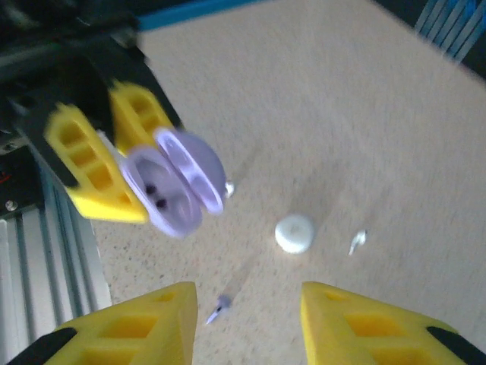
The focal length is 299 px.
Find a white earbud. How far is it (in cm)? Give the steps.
Position in the image: (357, 240)
Edges: (348, 250), (365, 232)
Span in the image = √((365 − 348)² + (250 − 232)²) = 25 px
Real span ≈ 3.1 cm
Distance from the camera = focal length × real span / span in the image = 299 × 3.1 / 25 = 37.1 cm
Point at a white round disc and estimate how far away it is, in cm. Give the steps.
Position in the image: (294, 233)
Edges: (275, 234), (314, 234)
Span in the image = 314 − 275 = 39 px
Real span ≈ 4.8 cm
Distance from the camera = focal length × real span / span in the image = 299 × 4.8 / 39 = 36.8 cm
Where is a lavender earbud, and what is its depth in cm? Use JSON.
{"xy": [218, 307], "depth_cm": 34.1}
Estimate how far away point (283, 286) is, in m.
0.354
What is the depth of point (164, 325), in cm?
6.4
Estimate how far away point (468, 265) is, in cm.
36.7
